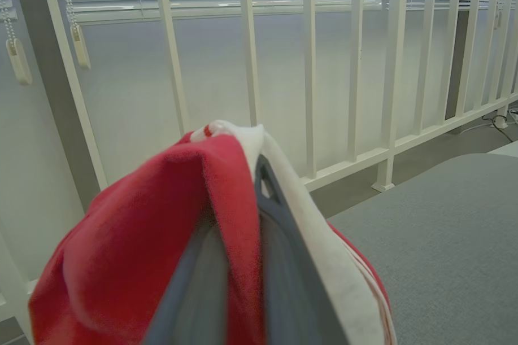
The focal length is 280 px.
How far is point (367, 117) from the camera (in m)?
1.031
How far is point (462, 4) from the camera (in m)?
1.110
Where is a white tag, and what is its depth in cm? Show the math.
Position in the image: (16, 53)
Opposite edges: (13, 42), (26, 85)
Size in the image = sqrt((26 - 13)^2 + (85 - 42)^2) = 45 px
Physical size ≈ 8.1 cm
Distance from the camera = focal length * physical size / size in the image = 280 * 8.1 / 45 = 50.4 cm
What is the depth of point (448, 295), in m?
0.308
